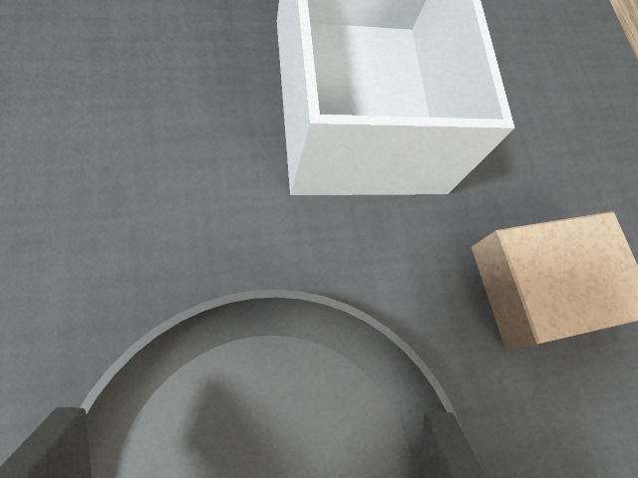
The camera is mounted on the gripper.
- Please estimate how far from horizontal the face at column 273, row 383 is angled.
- 0°
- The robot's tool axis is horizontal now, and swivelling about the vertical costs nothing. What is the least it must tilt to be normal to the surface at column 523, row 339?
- 0°
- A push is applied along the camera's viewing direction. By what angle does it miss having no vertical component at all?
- 68°
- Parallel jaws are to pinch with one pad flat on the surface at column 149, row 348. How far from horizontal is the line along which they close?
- 10°
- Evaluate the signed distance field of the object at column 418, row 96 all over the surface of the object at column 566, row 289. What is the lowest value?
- 0.024 metres
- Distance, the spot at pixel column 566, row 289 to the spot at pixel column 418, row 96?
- 0.099 metres
